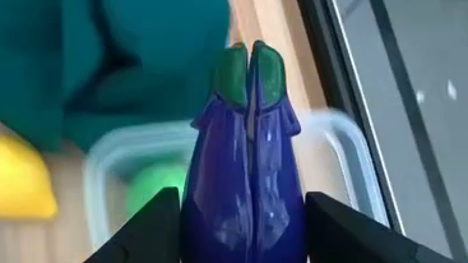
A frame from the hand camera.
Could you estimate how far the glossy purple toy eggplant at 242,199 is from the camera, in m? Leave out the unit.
0.100
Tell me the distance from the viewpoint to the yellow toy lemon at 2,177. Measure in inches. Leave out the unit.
8.0
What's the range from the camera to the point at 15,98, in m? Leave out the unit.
0.212
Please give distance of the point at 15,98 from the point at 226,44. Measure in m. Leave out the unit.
0.156
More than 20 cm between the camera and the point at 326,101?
yes
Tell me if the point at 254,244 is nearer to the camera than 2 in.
no
